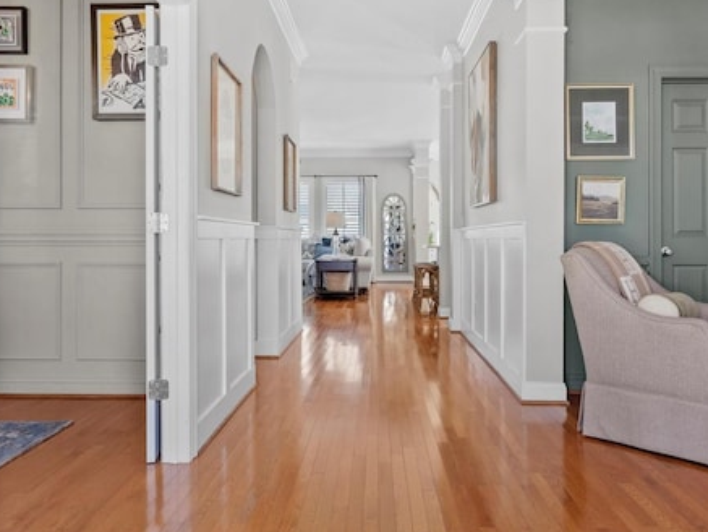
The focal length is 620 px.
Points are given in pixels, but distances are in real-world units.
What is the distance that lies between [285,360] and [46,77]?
8.46 feet

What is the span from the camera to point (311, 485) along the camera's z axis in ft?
7.88

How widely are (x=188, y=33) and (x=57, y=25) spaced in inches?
64.8

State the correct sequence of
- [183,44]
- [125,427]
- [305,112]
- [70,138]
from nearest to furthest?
[183,44] → [125,427] → [70,138] → [305,112]

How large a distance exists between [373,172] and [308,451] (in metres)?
10.8

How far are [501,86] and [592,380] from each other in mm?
2260

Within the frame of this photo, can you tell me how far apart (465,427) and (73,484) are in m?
1.82

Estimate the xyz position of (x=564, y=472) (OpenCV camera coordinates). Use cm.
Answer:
(87, 85, 253)

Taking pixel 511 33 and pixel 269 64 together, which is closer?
pixel 511 33

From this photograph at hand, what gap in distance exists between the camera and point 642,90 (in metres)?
3.74

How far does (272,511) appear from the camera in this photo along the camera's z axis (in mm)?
2178

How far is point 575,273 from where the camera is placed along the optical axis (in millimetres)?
3022

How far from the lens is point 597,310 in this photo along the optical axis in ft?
9.60

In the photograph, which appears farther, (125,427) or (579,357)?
(579,357)

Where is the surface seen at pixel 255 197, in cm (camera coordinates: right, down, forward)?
(-83, -58, 520)

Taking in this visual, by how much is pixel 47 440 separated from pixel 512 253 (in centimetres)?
286

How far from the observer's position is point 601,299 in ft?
9.50

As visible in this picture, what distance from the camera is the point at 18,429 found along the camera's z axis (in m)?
3.18

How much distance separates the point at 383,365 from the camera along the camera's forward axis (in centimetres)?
468

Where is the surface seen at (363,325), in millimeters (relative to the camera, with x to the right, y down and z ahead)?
(112, 663, 6911)

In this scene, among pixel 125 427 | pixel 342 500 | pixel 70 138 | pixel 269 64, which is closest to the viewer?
pixel 342 500

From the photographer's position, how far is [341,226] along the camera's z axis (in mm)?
13186

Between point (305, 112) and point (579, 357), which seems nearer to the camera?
point (579, 357)
